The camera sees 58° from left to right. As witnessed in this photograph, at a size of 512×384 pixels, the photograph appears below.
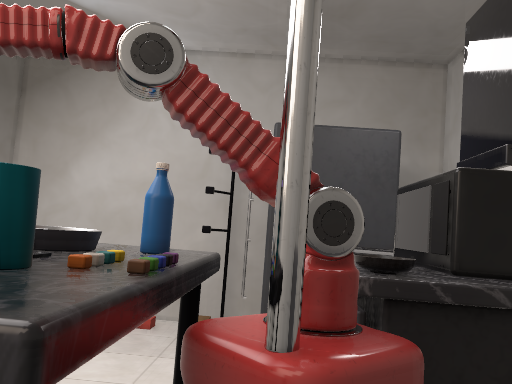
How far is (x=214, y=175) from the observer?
15.550ft

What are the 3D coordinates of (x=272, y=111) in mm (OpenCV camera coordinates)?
(171, -835, 4764)

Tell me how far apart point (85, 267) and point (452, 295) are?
878 millimetres

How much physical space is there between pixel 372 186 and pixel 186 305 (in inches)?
100.60

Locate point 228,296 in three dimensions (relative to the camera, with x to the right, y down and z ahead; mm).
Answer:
(-277, 1054, 4632)

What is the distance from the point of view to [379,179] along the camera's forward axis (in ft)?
11.648

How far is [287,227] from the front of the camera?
2.108 ft

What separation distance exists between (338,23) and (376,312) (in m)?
3.282

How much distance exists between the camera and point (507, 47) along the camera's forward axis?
228.1 centimetres

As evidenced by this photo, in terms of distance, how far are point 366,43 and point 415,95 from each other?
80.0cm

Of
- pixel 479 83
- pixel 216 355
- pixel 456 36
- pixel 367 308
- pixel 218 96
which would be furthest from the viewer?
pixel 456 36

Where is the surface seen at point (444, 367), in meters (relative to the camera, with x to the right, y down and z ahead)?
(0.480, 0.447, 1.169)

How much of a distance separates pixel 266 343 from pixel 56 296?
0.309 metres

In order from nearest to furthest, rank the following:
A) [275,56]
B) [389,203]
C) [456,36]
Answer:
[389,203]
[456,36]
[275,56]

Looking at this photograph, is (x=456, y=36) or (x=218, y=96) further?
(x=456, y=36)

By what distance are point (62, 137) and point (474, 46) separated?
3974mm

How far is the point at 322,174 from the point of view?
11.729ft

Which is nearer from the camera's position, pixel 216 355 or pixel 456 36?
pixel 216 355

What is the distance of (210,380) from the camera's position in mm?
684

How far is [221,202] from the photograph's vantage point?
471.3 cm

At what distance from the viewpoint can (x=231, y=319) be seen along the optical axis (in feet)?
2.683

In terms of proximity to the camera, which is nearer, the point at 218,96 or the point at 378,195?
the point at 218,96

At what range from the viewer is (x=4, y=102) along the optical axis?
464.4cm
